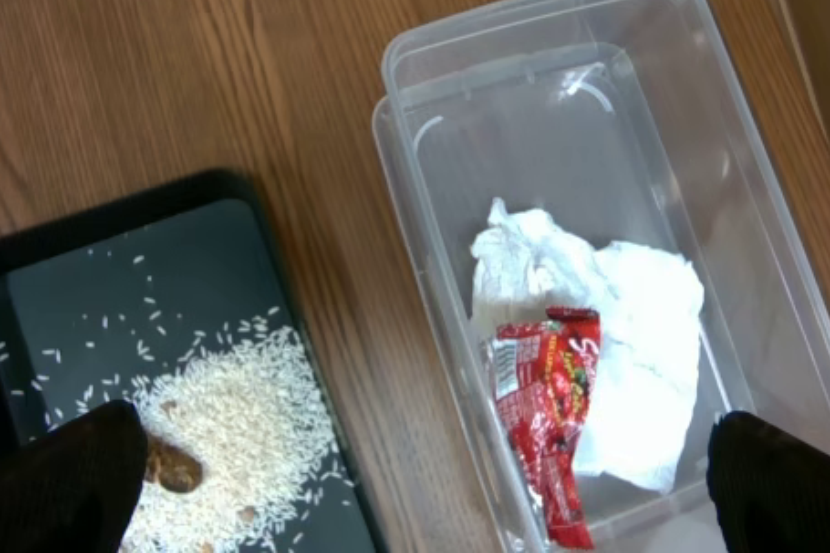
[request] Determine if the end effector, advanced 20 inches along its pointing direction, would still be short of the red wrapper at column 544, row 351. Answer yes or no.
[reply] No.
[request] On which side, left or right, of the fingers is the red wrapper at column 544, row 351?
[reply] Looks like right.
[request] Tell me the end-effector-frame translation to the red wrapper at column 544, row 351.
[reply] It's 2.4 inches to the right, 5.3 inches down and 7.6 inches forward.
